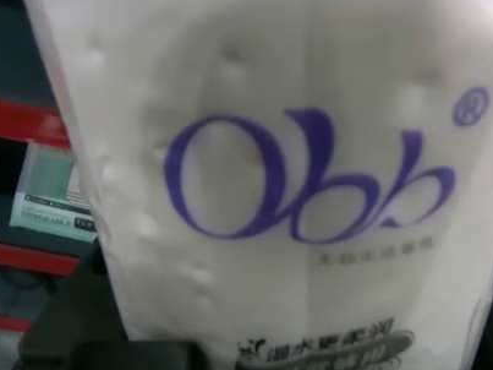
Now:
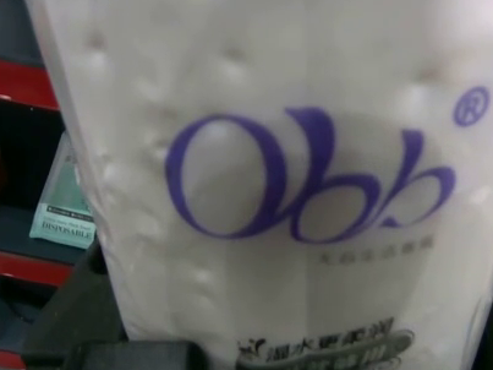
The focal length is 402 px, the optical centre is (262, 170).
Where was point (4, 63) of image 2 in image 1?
out of view
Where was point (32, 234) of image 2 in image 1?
[12, 223]
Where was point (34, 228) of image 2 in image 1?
[14, 217]
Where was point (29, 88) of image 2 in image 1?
out of view
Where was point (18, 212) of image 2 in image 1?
out of view
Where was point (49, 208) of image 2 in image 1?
[27, 197]
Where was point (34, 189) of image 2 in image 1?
[12, 173]
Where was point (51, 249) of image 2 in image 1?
[34, 238]
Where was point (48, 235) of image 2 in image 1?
[29, 224]
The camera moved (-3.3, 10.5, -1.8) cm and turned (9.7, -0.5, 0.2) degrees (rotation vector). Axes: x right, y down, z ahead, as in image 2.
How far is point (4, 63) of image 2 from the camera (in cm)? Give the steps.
Match in image 1: out of view, so can't triangulate
Estimated depth ≈ 42.3 cm
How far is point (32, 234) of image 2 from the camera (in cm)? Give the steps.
Match in image 1: (12, 223)
Lens distortion: small
Without the rotation = (12, 223) rotated by (-9.7, 0.5, -0.2) degrees = (8, 295)
Parallax in y = 295 − 234 = 61 px
Pixels from centre = 295 − 170 = 125 px
Depth = (focal length × move down − pixels from centre × move ahead) ÷ parallax = (402 × 10.5 − 125 × (-1.8)) ÷ 61 = (4221 − (-225)) ÷ 61 = 4446 ÷ 61 = 72.9 cm
